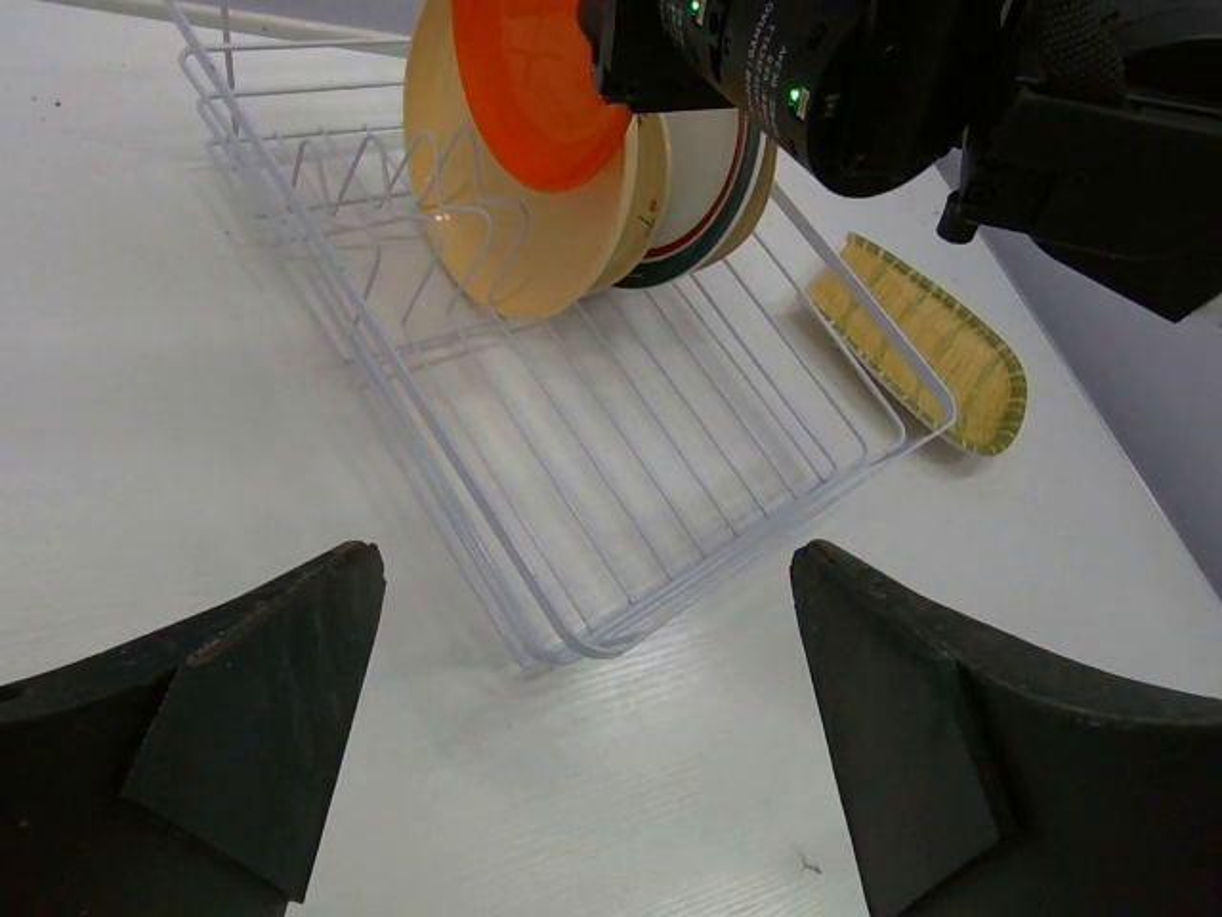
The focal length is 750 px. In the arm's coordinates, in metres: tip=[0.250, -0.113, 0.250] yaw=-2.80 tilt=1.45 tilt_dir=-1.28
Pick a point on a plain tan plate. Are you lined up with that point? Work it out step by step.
Plain tan plate: at (516, 230)
Going straight down, the gripper lands at: (401, 765)
Offset right in the picture ≈ 0.014 m
Offset up in the picture ≈ 0.277 m
Picture right, in the arm's axes = (cos(yaw), sin(yaw)) = (cos(-2.80), sin(-2.80)) = (-0.942, -0.335)
Picture up, in the arm's axes = (-sin(yaw), cos(yaw)) = (0.335, -0.942)
Move = offset right × picture right + offset up × picture up = 0.014 × (-0.942, -0.335) + 0.277 × (0.335, -0.942) = (0.080, -0.266) m
New position = tip + move = (0.250, -0.113) + (0.080, -0.266) = (0.330, -0.379) m
Distance to move = √(0.080² + (-0.266)²) = 0.278 m
Lined up (within 0.02 m)? 0.278 ≥ 0.02, so no
